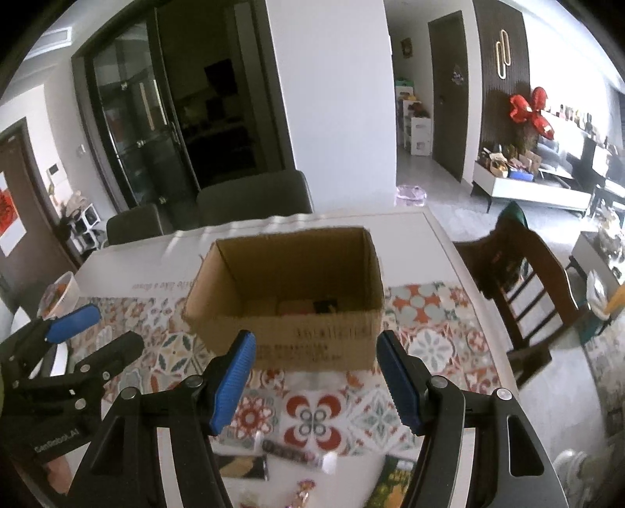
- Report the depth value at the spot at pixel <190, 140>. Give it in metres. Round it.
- 1.30 m
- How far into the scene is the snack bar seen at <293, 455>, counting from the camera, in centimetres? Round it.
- 23 cm
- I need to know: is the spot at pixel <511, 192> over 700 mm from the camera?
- Yes
